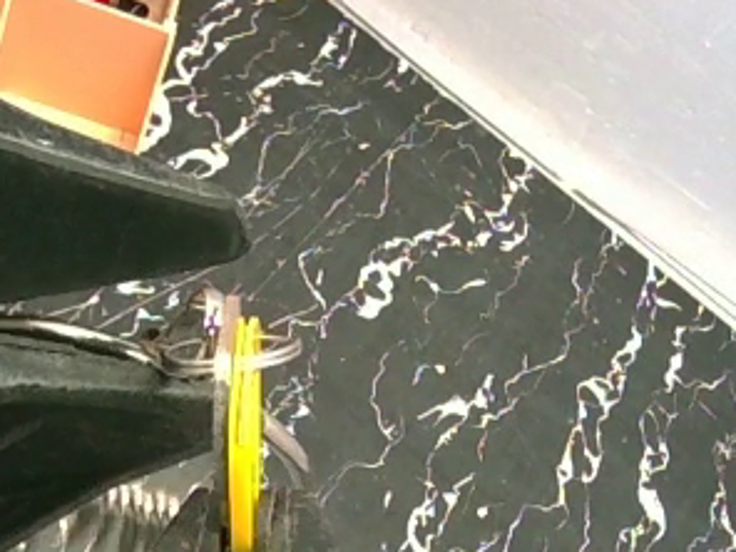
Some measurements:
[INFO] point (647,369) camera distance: 66.1cm.
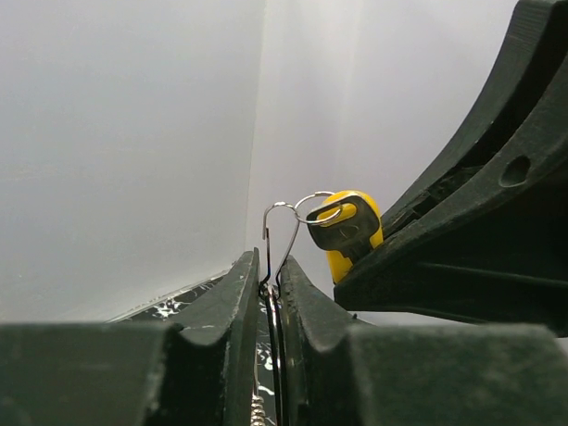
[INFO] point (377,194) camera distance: 73.5cm.
